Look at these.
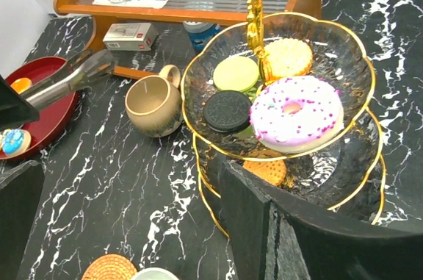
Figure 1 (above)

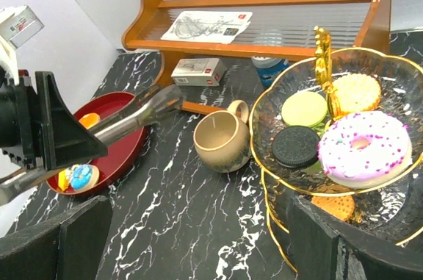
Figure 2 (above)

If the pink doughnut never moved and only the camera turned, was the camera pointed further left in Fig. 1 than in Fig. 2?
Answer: No.
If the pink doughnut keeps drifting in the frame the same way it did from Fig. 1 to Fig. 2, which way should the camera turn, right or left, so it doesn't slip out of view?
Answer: Right.
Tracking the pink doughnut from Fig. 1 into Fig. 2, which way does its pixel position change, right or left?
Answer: Right.
